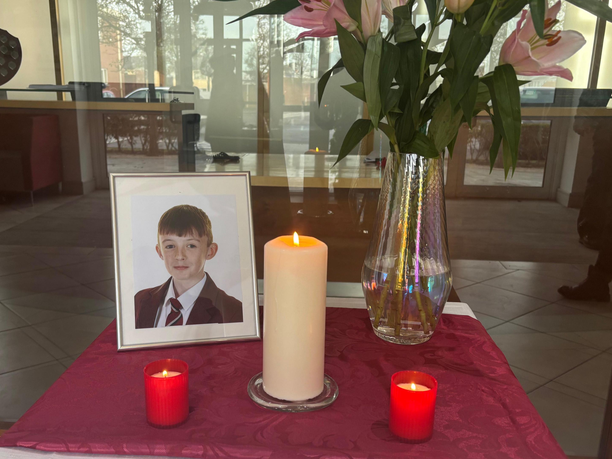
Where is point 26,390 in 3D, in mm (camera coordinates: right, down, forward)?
(-753, 433, 1384)

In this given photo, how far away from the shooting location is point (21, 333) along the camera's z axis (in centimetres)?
139

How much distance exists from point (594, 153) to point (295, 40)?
2.27 feet

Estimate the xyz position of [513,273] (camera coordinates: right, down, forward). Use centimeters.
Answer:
(49, 10, 129)

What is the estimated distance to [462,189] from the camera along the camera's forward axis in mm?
1229

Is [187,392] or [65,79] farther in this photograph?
[65,79]

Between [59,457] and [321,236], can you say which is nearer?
[59,457]

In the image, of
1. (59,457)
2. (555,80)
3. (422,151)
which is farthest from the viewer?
(555,80)

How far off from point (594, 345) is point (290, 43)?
0.97 m

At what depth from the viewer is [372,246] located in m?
0.72

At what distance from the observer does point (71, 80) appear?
47.7 inches

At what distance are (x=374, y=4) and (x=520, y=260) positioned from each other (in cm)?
87

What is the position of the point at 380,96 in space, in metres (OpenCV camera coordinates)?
(0.08, -0.15, 0.61)

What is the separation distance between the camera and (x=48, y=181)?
1306 mm

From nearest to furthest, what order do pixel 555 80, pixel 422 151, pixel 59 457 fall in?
pixel 59 457, pixel 422 151, pixel 555 80

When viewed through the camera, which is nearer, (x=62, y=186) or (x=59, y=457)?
(x=59, y=457)

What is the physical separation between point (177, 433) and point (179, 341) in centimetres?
19

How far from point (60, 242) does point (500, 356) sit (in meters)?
1.12

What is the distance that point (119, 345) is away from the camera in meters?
0.68

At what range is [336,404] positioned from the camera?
59 centimetres

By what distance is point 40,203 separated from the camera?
1330mm

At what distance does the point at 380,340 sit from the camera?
2.47ft

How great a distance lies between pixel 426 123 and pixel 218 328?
382 millimetres
